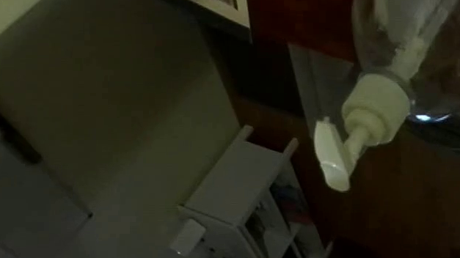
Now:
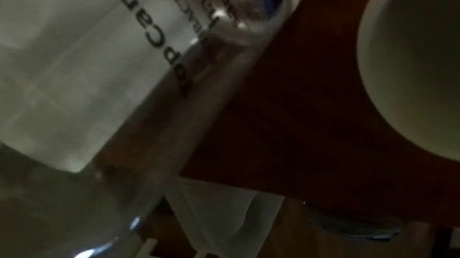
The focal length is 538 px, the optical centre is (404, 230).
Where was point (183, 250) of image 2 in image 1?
[277, 140]
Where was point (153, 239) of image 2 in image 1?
[250, 126]
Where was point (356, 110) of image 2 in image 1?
out of view
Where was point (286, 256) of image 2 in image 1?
[369, 160]
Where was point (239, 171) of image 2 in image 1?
hidden
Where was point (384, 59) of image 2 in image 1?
out of view
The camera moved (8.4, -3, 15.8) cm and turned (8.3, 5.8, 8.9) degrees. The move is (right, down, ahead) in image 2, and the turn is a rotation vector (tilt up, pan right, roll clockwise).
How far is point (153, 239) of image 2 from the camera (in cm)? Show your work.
Match in image 1: (250, 126)
Lens distortion: small
Without the rotation = (250, 126) rotated by (-8.3, -5.8, -8.9) degrees = (183, 232)
Shift in x = 183 − 153 = 30 px
Pixels from centre = 183 − 404 = -221 px
Depth = (focal length × move right − pixels from centre × move ahead) / shift = (538 × 8.4 − (-221) × 15.8) / 30 = (4519.2 − (-3491.8)) / 30 = 8011 / 30 = 267.0 cm
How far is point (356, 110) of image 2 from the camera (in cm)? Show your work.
Match in image 1: out of view, so can't triangulate
Depth ≈ 33.6 cm
